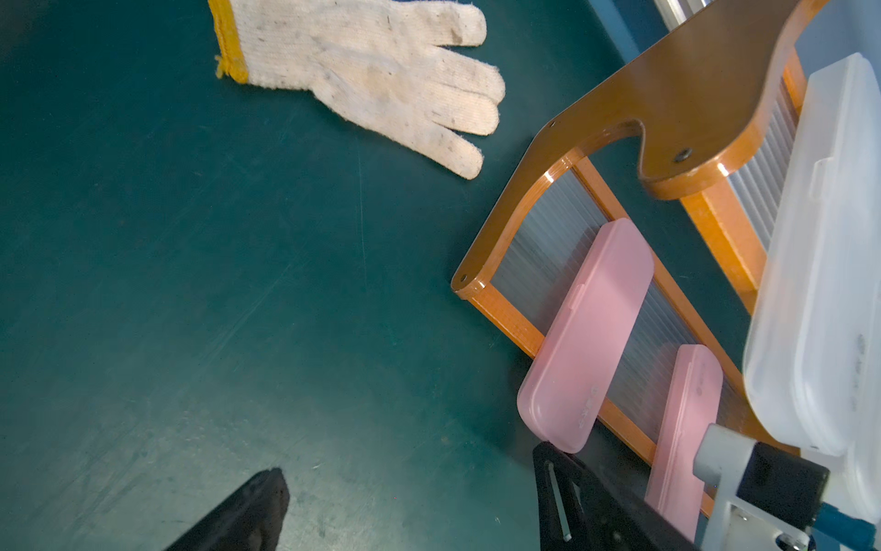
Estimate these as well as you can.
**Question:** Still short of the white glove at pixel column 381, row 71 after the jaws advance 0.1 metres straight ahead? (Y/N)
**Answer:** Y

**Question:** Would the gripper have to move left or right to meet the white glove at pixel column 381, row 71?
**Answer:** Looks like left.

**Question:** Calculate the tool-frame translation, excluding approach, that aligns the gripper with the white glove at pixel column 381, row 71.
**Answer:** It's 0.037 metres to the left and 0.124 metres up.

